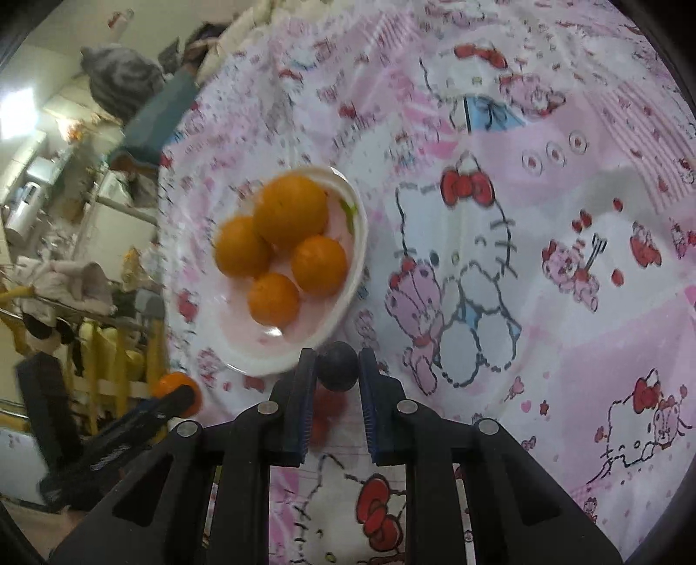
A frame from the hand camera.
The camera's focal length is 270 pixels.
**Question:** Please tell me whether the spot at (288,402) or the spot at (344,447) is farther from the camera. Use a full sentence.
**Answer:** Comparing how far the spot at (288,402) and the spot at (344,447) are from the camera, the farther is the spot at (344,447).

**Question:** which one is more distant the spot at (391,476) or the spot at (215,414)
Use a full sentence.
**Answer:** Between the spot at (391,476) and the spot at (215,414), the more distant from the lens is the spot at (215,414).

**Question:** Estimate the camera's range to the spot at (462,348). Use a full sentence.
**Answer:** The spot at (462,348) appears at a camera distance of 13.1cm.

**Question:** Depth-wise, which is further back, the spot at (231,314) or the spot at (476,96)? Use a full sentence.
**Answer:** Ranking the spot at (231,314) and the spot at (476,96) by depth, the farther comes out as the spot at (231,314).

